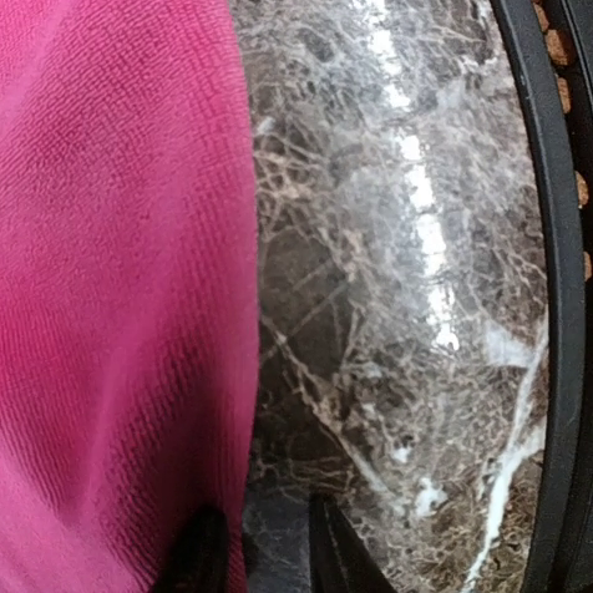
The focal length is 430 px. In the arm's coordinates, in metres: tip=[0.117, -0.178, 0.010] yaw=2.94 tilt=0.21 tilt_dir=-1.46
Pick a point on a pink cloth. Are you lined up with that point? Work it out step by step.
Pink cloth: at (65, 338)
Spot straight below the gripper: (269, 515)
Error right in the image ≈ -0.042 m
Error up in the image ≈ 0.046 m
Image right, in the arm's axes = (cos(yaw), sin(yaw)) = (cos(2.94), sin(2.94)) = (-0.980, 0.200)
Image up, in the arm's axes = (-sin(yaw), cos(yaw)) = (-0.200, -0.980)
Move = error right × image right + error up × image up = -0.042 × (-0.980, 0.200) + 0.046 × (-0.200, -0.980) = (0.032, -0.053) m
Goal = tip + move = (0.117, -0.178) + (0.032, -0.053) = (0.149, -0.231) m
Distance to move = √(0.032² + (-0.053)²) = 0.062 m
Lined up (within 0.02 m)? 0.062 ≥ 0.02, so no
